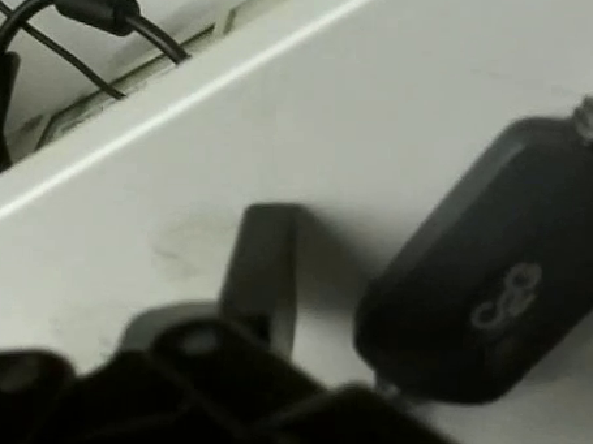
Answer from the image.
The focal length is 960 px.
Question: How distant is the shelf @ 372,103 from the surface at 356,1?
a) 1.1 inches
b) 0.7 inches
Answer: b)

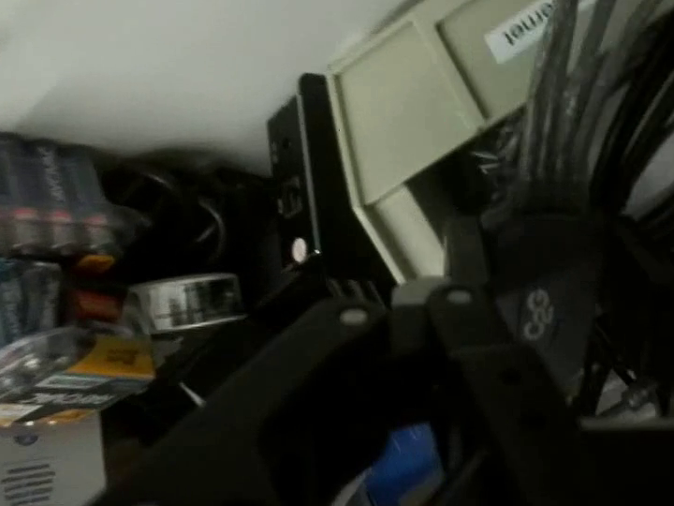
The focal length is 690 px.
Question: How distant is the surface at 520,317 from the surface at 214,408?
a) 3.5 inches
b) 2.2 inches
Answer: a)

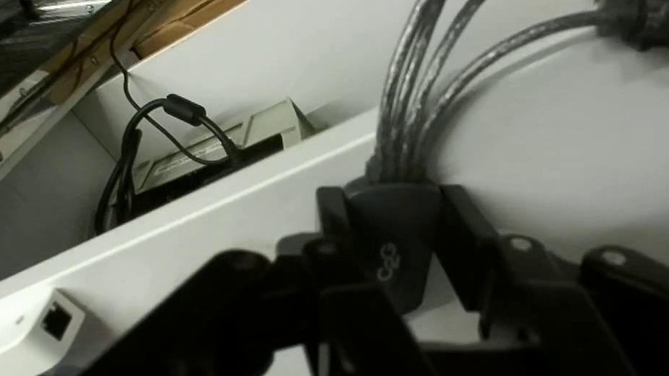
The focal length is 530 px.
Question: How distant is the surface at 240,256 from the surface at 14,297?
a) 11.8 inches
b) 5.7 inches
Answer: b)

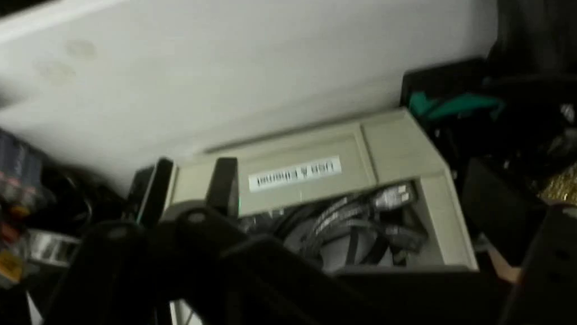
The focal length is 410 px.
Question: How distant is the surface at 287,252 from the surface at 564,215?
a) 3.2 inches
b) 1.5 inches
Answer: a)

